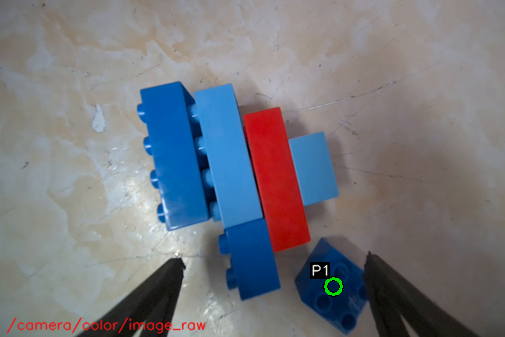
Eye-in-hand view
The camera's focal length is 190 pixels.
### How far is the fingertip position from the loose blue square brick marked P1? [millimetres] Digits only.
36

